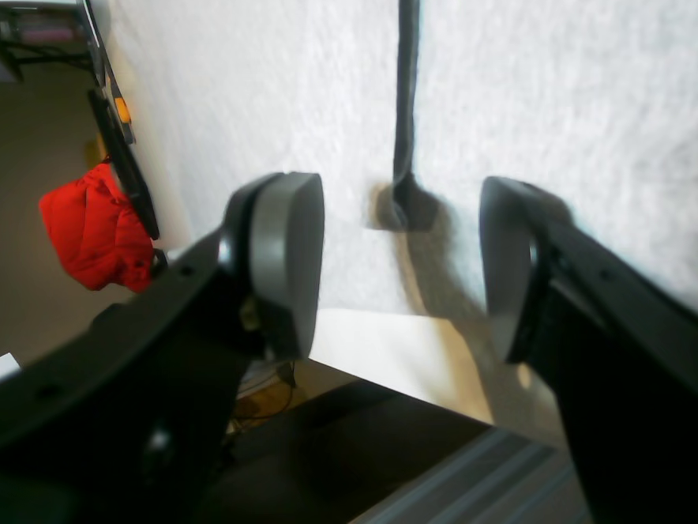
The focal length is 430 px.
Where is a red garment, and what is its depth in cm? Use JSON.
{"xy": [95, 228], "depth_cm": 179.9}
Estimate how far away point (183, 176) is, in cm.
47.0
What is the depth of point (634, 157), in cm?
8.3
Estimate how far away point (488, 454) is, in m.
0.286
